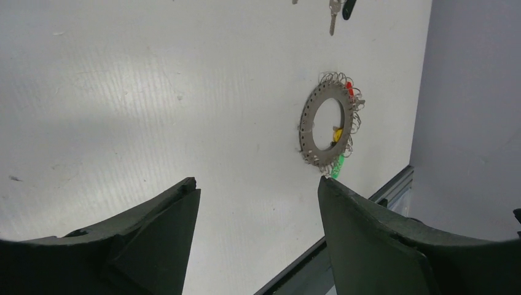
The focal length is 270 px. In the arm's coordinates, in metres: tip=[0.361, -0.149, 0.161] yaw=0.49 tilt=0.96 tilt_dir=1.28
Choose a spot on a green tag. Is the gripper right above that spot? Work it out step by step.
Green tag: at (338, 166)
Spot straight below the gripper: (153, 142)
Offset right in the picture ~ 0.333 m
Offset up in the picture ~ -0.097 m
Picture right, in the arm's axes = (cos(yaw), sin(yaw)) = (cos(0.49), sin(0.49)) = (0.882, 0.471)
Picture up, in the arm's axes = (-sin(yaw), cos(yaw)) = (-0.471, 0.882)
Move = offset right * picture right + offset up * picture up = 0.333 * (0.882, 0.471) + (-0.097) * (-0.471, 0.882) = (0.339, 0.071) m
Target = tip + move = (0.361, -0.149) + (0.339, 0.071) = (0.700, -0.078) m
Distance to move = sqrt(0.339**2 + 0.071**2) = 0.346 m
Lined up (within 0.02 m)? 0.346 >= 0.02, so no
